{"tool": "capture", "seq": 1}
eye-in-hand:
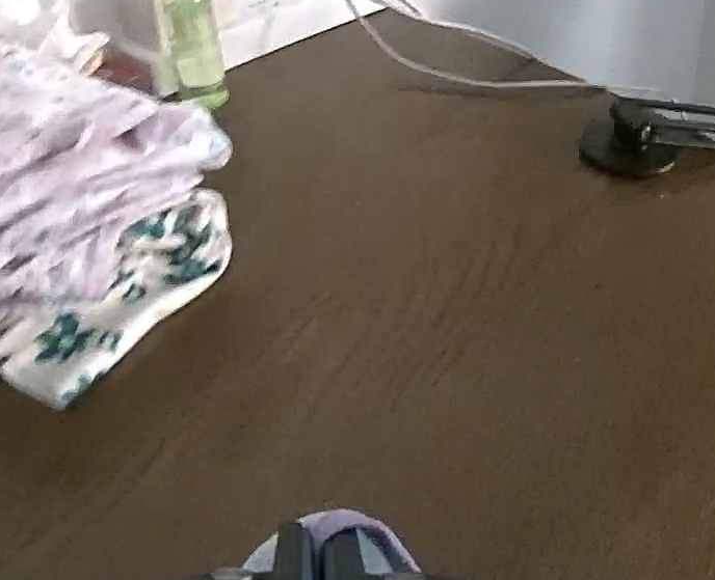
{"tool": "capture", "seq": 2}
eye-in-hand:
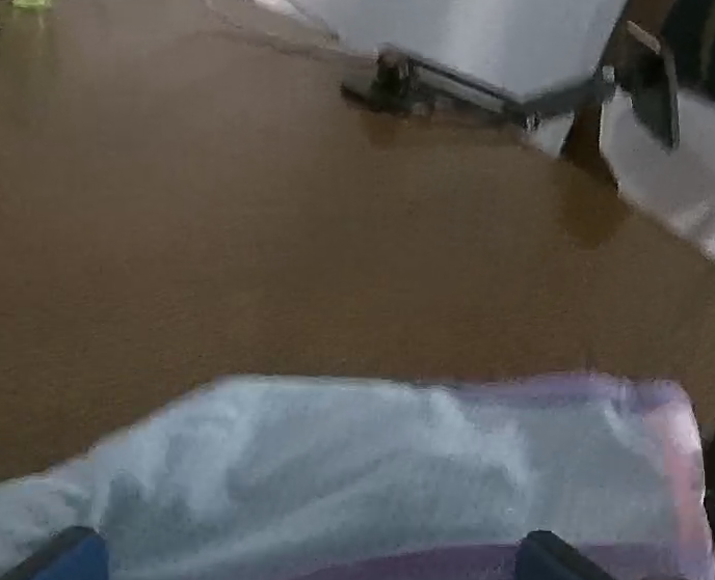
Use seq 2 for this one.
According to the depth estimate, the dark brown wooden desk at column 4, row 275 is 9.5 inches from the camera.
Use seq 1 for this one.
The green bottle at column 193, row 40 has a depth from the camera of 18.8 inches.
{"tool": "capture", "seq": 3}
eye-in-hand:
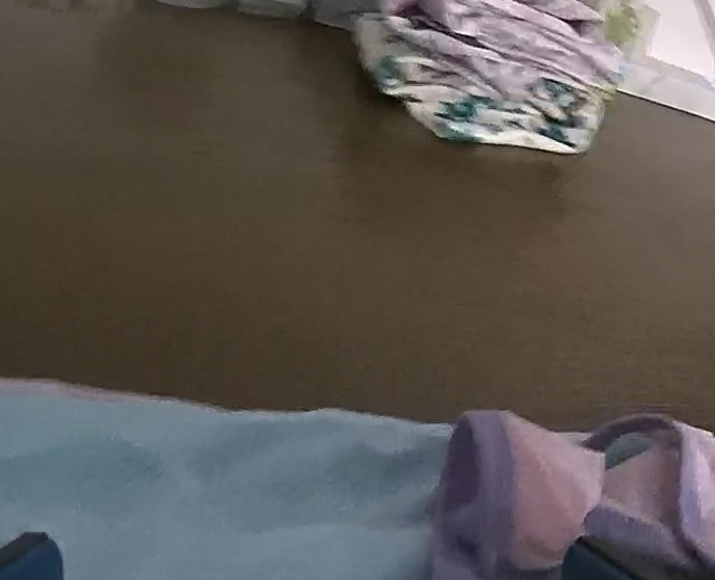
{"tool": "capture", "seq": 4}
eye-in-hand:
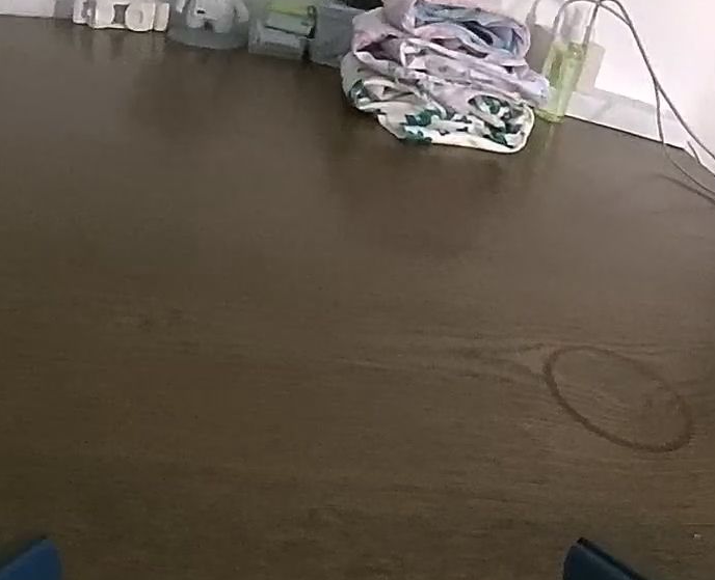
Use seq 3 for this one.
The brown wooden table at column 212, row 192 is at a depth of 13.8 inches.
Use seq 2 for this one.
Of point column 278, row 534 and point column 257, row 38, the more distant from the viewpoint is point column 257, row 38.
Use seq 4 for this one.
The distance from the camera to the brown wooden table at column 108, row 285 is 13.4 inches.
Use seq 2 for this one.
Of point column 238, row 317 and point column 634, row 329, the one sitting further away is point column 634, row 329.
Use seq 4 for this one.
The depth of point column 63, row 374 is 11.0 inches.
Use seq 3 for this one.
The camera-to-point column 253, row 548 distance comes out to 7.8 inches.
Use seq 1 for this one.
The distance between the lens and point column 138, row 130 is 12.6 inches.
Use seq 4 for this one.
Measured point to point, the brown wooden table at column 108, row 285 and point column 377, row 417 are 5.4 inches apart.
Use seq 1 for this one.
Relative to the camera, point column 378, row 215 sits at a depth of 15.9 inches.
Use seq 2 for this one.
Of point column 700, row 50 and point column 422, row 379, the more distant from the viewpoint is point column 700, row 50.
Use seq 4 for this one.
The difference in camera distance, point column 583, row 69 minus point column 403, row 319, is 17.8 inches.
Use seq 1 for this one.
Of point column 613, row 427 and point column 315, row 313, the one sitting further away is point column 315, row 313.
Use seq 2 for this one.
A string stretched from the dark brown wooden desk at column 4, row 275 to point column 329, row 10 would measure 26.7 inches.
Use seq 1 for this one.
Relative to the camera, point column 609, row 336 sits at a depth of 13.0 inches.
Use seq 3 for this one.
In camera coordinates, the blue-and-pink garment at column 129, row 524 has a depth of 7.6 inches.
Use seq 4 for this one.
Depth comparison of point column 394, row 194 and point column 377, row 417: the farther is point column 394, row 194.
